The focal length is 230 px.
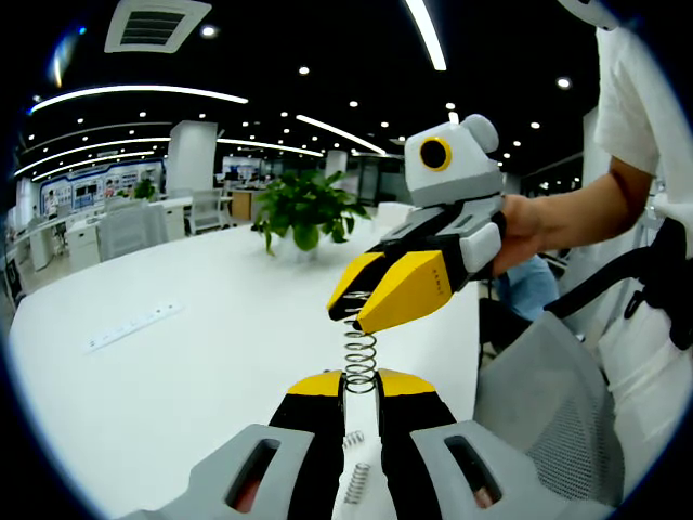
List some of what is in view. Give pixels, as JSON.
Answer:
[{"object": "coil", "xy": [361, 355]}]

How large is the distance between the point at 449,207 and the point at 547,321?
256 millimetres

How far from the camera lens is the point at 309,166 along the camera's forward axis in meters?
5.92

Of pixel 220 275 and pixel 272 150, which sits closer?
pixel 220 275

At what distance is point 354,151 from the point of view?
5594mm

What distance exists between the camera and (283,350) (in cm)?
35.2

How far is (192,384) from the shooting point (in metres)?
0.24

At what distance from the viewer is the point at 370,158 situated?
5569mm

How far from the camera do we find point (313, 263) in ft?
2.44

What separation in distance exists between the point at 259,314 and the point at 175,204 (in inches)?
104.08

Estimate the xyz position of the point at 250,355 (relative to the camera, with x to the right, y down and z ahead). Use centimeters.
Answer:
(-16.9, 14.8, 32.5)

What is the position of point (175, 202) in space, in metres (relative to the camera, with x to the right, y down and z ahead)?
(-2.390, -0.842, 2.300)

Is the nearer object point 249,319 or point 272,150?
point 249,319

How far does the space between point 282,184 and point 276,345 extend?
501 millimetres

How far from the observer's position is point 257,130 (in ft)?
16.86

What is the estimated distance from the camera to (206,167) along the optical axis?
4270 millimetres

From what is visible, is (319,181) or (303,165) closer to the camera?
(319,181)

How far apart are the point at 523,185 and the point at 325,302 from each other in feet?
20.29
